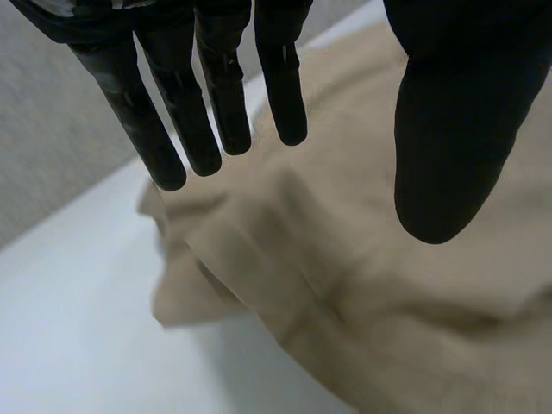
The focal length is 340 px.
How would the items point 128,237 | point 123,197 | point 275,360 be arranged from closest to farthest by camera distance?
point 275,360, point 128,237, point 123,197

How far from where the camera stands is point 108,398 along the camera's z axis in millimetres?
212

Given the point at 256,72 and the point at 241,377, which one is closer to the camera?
the point at 241,377

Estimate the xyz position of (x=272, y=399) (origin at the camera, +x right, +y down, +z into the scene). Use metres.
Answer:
(-0.002, 0.096, 0.171)

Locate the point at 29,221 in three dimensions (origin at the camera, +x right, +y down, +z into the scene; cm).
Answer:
(-43.8, 2.0, 59.4)

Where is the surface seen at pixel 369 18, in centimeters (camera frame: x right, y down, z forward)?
(19.6, -40.5, 71.0)

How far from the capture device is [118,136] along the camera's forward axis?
2.083ft

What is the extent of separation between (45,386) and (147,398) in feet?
0.345

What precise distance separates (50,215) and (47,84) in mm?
225

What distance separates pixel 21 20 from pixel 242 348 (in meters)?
0.614

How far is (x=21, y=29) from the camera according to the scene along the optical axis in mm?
519

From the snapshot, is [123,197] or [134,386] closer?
[134,386]

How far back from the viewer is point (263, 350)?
0.638ft

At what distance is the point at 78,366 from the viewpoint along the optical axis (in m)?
0.247

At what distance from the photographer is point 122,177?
59.3cm

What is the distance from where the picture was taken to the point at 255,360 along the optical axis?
19.2 centimetres

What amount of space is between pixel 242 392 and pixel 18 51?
2.037 feet

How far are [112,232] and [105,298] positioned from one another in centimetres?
13.3

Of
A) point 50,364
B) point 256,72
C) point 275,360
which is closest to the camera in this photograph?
point 275,360

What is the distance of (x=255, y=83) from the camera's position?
2.304ft

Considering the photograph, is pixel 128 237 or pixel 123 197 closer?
pixel 128 237

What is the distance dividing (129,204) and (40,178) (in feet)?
0.809

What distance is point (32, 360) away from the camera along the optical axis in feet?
0.914
